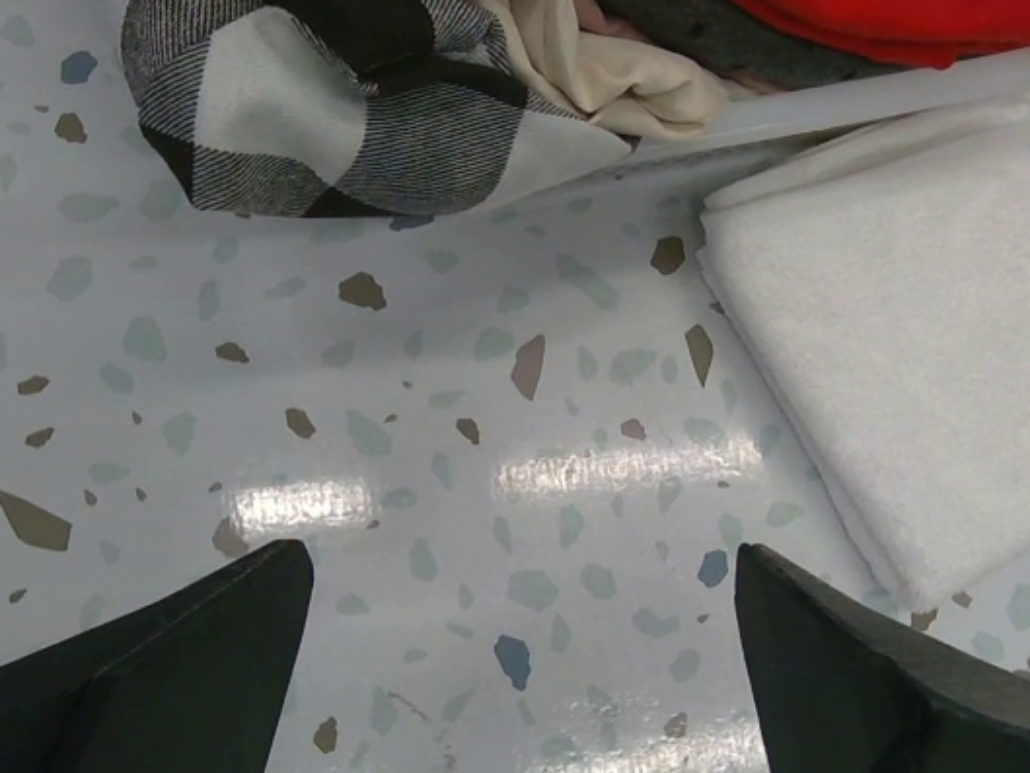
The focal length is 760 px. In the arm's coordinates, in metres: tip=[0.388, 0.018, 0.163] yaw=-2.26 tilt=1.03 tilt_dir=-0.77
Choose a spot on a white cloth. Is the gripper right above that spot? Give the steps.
White cloth: at (962, 349)
Where the gripper would land: (483, 566)
Gap right in the image: about 0.195 m
Gap up in the image: about 0.087 m
Image right, in the arm's axes = (cos(yaw), sin(yaw)) = (cos(-2.26), sin(-2.26)) = (-0.636, -0.772)
Image up, in the arm's axes = (-sin(yaw), cos(yaw)) = (0.772, -0.636)
Move = gap right * image right + gap up * image up = 0.195 * (-0.636, -0.772) + 0.087 * (0.772, -0.636) = (-0.057, -0.206) m
New position = tip + move = (0.388, 0.018) + (-0.057, -0.206) = (0.331, -0.188) m
Length of the move = sqrt((-0.057)^2 + (-0.206)^2) = 0.214 m
Lined up (within 0.02 m)? 0.214 >= 0.02, so no
